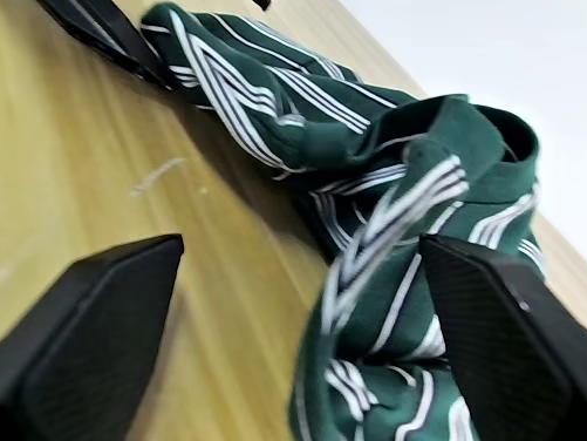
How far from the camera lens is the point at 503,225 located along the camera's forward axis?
14.3 cm

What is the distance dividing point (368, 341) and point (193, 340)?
5.9 centimetres

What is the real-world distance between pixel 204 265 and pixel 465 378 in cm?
9.1

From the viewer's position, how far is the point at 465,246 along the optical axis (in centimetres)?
8.5

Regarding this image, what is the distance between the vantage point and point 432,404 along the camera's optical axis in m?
0.125

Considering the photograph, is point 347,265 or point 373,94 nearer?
point 347,265

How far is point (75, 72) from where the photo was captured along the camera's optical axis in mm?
155

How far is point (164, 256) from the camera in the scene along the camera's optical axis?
0.281ft

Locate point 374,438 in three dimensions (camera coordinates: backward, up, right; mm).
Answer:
(-113, -67, 25)

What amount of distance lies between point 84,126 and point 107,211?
0.044 m

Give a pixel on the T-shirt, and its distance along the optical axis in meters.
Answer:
(402, 185), 0.106 meters

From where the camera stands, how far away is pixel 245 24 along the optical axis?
0.802 ft

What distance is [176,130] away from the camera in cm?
17.1

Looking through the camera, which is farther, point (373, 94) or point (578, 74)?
point (578, 74)

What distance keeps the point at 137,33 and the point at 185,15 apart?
0.085 ft

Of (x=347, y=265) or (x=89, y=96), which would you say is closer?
(x=347, y=265)

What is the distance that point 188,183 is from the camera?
0.155m

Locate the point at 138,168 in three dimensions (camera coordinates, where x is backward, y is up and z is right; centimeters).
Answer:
(-14.4, 2.2, -6.5)
